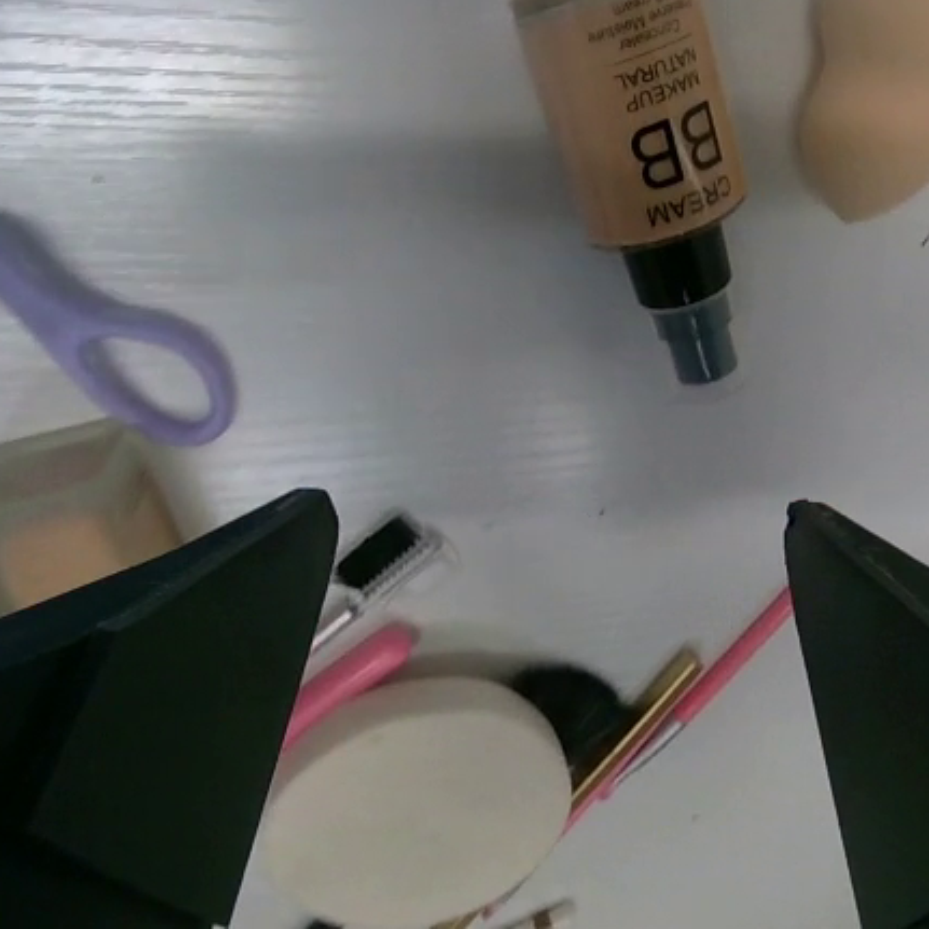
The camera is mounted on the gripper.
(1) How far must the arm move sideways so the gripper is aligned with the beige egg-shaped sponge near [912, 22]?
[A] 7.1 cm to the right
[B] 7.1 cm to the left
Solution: [A]
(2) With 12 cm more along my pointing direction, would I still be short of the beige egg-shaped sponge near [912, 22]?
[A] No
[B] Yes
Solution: [A]
